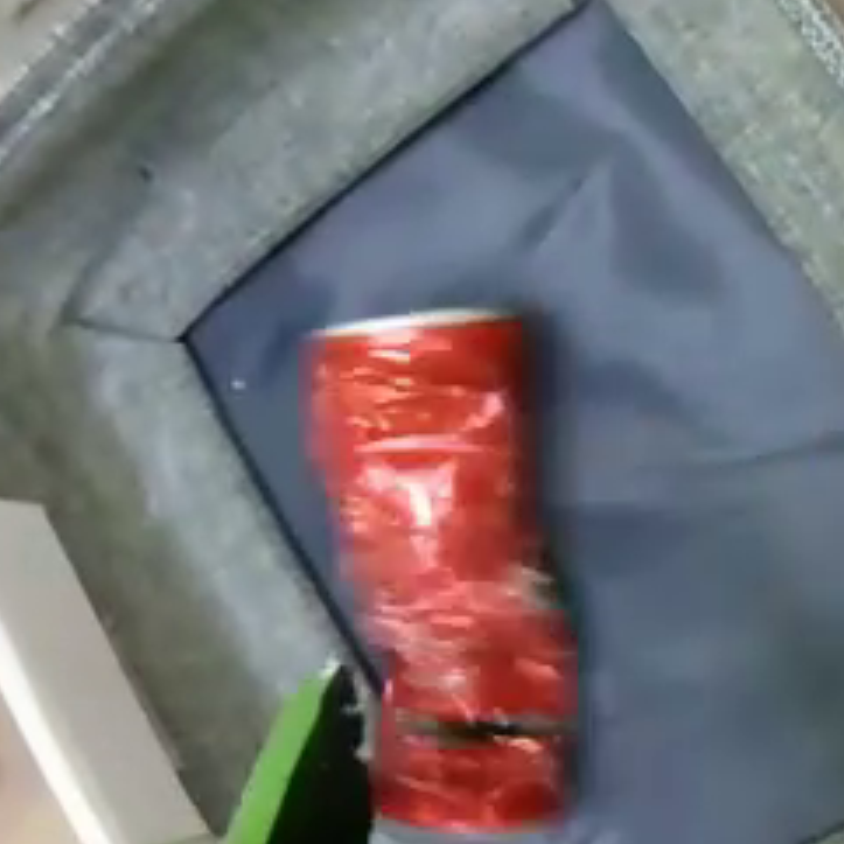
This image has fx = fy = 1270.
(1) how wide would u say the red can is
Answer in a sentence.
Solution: It's about 4.9 centimetres across.
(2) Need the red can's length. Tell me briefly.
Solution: 13.0 centimetres.
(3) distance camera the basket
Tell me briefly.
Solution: Depth: 31.8 centimetres.
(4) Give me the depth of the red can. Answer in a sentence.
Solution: That's 30.2 centimetres.
